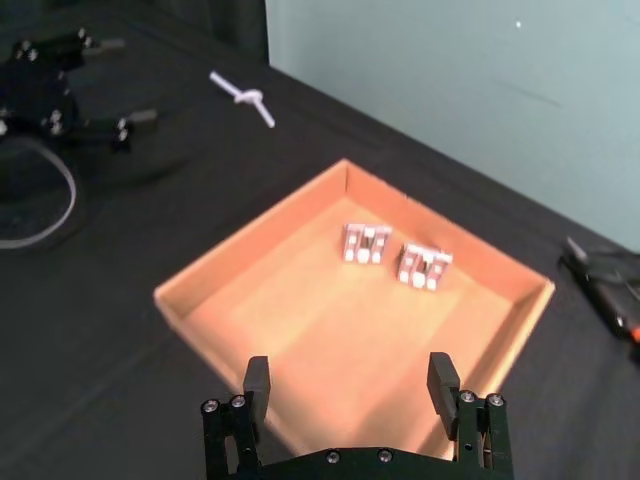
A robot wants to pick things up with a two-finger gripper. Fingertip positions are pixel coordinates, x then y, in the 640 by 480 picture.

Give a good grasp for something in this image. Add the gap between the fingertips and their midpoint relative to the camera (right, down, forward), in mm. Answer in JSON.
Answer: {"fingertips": [[230, 113], [263, 90]], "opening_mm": 64, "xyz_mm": [-87, -170, 481]}

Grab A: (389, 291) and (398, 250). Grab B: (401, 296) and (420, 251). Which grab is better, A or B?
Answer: B

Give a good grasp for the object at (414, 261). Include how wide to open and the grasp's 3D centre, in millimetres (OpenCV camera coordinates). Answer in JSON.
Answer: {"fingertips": [[387, 267], [451, 286]], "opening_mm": 52, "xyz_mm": [80, 29, 315]}

